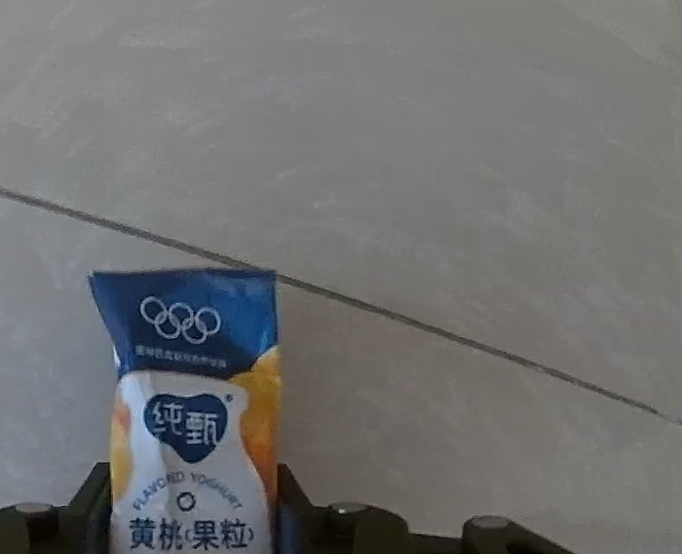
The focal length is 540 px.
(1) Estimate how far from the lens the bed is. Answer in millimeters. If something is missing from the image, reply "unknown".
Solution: unknown
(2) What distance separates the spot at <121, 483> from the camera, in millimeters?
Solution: 104 mm.
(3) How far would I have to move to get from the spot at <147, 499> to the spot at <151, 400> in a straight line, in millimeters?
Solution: 23 mm.
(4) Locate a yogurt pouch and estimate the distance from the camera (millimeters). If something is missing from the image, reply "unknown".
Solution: <193, 420>, 114 mm
